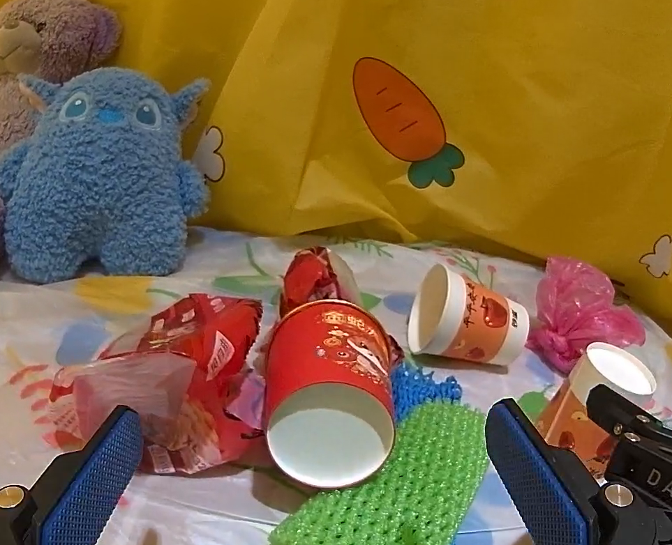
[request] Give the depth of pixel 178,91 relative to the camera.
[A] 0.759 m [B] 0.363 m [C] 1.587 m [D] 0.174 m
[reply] B
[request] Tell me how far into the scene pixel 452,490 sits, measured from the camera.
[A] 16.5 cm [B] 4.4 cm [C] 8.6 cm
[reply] A
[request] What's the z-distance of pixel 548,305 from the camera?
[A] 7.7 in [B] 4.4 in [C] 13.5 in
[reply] C
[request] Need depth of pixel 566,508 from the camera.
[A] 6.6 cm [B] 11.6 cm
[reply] A
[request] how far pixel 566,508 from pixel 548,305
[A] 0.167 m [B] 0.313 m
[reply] B
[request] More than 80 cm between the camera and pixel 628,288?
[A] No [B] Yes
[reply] A
